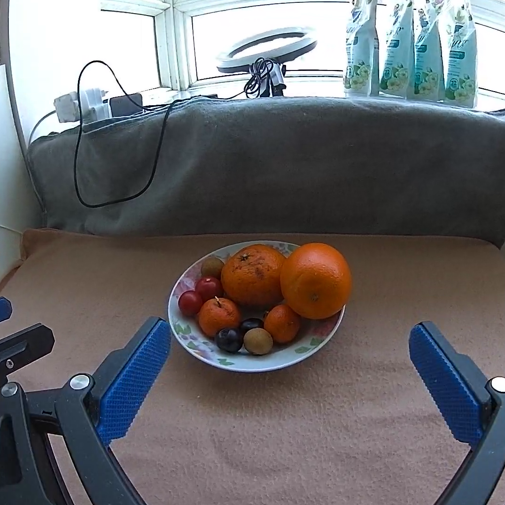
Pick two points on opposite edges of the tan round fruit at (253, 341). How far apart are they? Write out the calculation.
Physical span ≈ 2.6 cm
Edge pixels: (243, 341), (273, 341)
Span in pixels = 273 - 243 = 30 px
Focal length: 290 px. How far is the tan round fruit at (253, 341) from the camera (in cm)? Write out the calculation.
Distance = focal length * physical span / span in pixels = 290 * 2.6 / 30 = 25.1 cm
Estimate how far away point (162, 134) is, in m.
0.323
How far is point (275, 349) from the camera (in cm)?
24.5
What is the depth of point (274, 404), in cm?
21.3
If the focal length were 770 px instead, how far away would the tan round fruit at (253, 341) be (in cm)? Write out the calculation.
Distance = focal length * physical span / span in pixels = 770 * 2.6 / 30 = 66.7 cm
